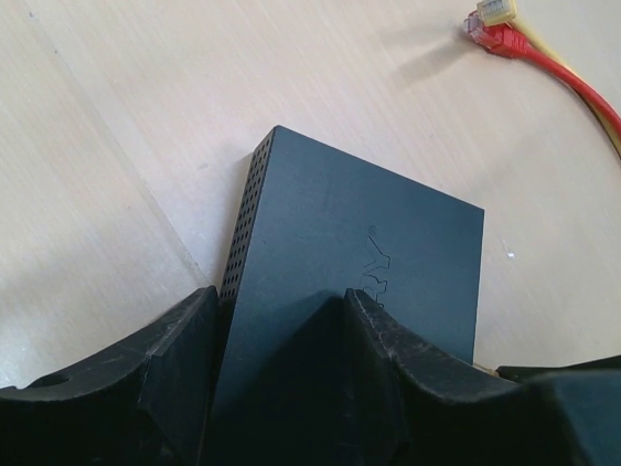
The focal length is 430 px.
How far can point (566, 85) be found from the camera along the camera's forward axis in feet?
0.911

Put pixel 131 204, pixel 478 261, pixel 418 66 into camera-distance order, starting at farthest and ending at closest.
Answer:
pixel 418 66 > pixel 478 261 > pixel 131 204

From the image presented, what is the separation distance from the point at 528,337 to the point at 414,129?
4.74 inches

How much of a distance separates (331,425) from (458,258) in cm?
8.0

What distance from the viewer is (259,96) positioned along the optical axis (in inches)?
7.09

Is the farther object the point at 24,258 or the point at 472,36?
the point at 472,36

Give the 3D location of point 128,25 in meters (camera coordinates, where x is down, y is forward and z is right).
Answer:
(-0.078, 0.162, -0.068)

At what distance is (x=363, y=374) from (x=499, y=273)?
142 mm

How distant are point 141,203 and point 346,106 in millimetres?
101

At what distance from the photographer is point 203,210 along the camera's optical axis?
160 millimetres

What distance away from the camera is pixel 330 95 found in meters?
0.196

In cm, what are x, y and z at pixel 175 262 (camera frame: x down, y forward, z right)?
(1.0, 15.2, -4.8)

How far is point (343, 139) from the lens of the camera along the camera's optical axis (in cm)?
19.4

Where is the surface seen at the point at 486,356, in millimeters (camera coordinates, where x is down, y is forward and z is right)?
(59, 206, 84)

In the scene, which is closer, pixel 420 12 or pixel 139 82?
pixel 139 82

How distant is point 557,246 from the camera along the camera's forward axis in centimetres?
24.4

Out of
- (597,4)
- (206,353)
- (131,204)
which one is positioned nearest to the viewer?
(206,353)

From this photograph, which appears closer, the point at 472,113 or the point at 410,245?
the point at 410,245

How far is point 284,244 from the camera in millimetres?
141

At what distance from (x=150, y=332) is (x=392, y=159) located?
140 mm

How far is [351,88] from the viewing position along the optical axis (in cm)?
20.2

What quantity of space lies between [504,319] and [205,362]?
0.515ft

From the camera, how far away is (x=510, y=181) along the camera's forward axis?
0.776 ft
